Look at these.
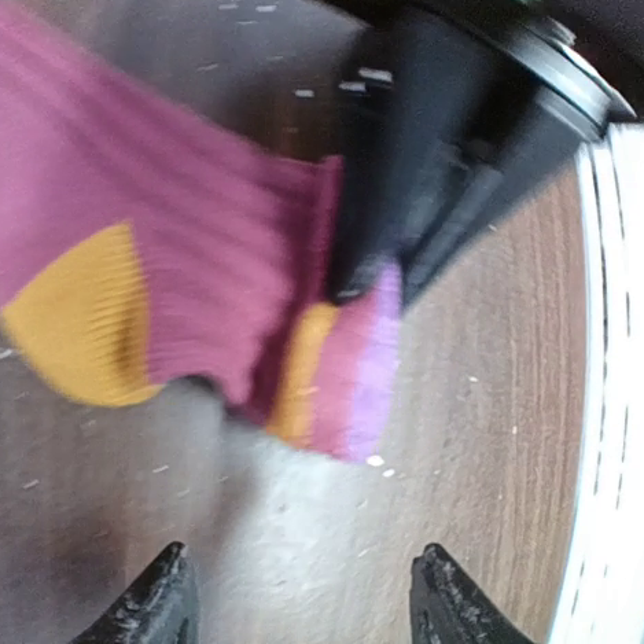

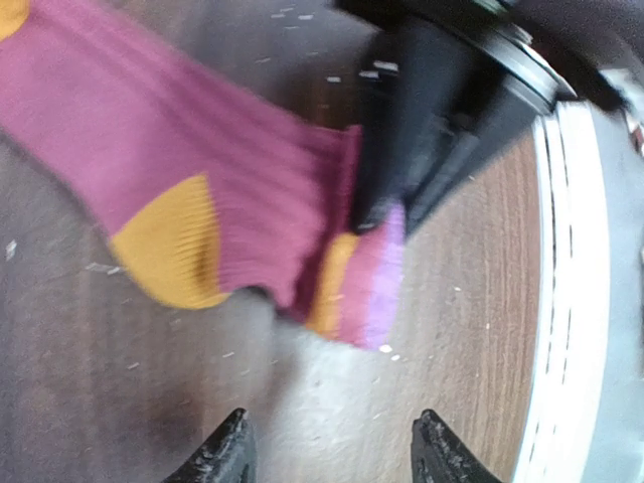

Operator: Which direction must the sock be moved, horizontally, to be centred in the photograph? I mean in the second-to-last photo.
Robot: right
